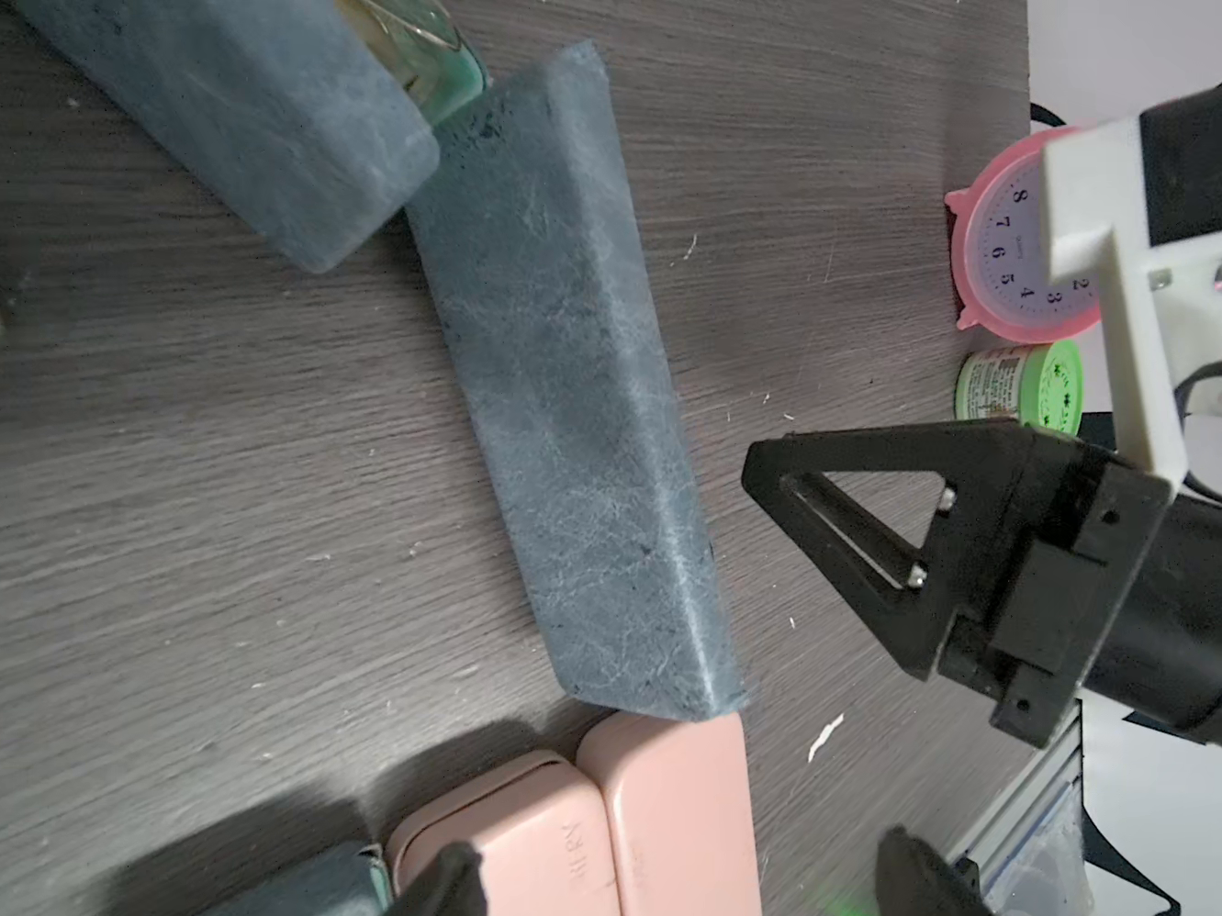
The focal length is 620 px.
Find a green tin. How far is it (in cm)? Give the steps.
Pixel: (1021, 385)
Edges: (958, 373), (1083, 391)
Size in the image = √((1083 - 958)² + (391 - 373)²) = 126 px
Physical size ≈ 7.9 cm
Depth = focal length × physical size / size in the image = 620 × 7.9 / 126 = 38.9 cm
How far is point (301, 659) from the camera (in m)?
0.181
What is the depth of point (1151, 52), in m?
0.410
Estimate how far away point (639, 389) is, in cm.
15.4
